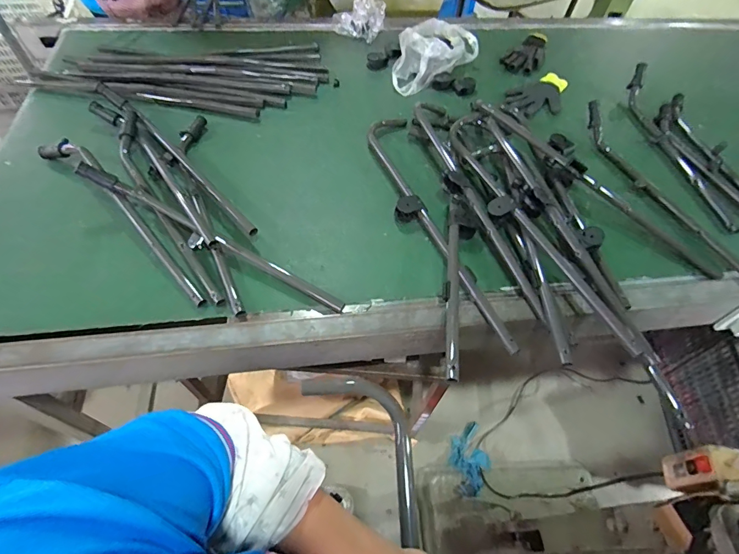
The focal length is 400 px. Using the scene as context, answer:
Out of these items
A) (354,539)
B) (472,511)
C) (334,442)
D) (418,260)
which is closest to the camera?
(354,539)

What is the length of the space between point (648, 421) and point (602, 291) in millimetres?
1114

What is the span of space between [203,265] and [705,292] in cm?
93.4

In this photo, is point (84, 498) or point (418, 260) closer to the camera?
point (84, 498)

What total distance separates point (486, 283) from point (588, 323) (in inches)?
8.48

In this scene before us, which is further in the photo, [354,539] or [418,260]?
[418,260]

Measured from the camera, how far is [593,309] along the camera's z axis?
69.4 centimetres

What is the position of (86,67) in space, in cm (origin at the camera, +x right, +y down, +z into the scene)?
(-71.9, -53.2, 101.9)

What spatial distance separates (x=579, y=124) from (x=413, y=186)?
494mm

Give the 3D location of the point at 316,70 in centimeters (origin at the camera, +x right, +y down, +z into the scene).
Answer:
(-14.7, -57.5, 111.5)

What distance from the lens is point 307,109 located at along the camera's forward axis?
1.020 meters

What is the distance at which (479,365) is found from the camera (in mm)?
1514

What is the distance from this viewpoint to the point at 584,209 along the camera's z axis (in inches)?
33.99

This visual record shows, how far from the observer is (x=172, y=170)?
84.6 centimetres

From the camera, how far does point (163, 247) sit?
2.439 ft

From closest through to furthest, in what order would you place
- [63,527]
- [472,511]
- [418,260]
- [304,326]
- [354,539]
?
1. [63,527]
2. [354,539]
3. [304,326]
4. [418,260]
5. [472,511]

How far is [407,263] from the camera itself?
770mm

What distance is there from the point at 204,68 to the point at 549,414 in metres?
1.568

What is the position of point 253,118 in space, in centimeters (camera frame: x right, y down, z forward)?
(-28.1, -38.5, 97.4)

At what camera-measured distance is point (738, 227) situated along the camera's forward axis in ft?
2.809

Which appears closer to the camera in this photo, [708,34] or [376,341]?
[376,341]

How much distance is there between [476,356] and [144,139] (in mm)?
1248

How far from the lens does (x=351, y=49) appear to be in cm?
119.2
